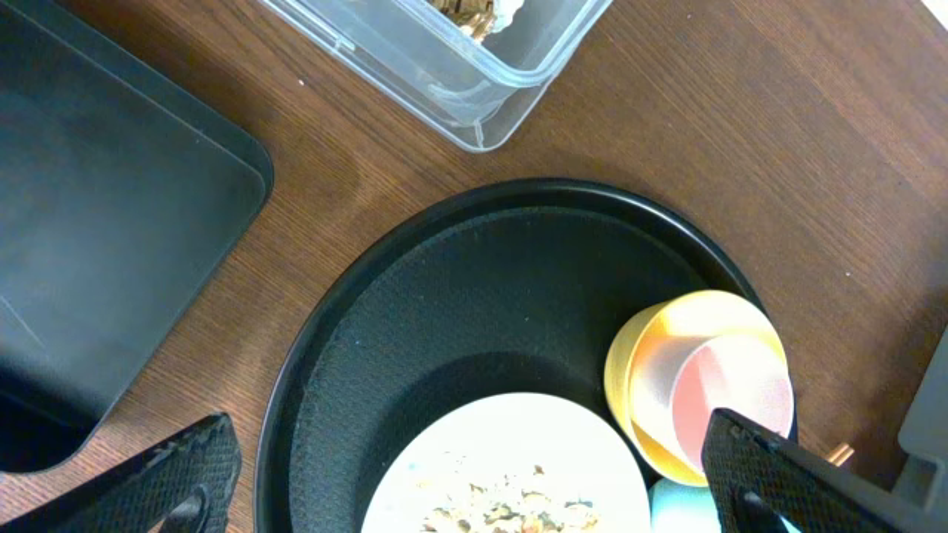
The fingertips would come level with the shallow black tray at (137, 178) after a forward move of 18 cm.
The fingertips would come level with the round black tray at (479, 308) after a forward move of 19 cm.
To point right at the shallow black tray at (137, 178), I need to shift 18 cm to the left and 0 cm up.
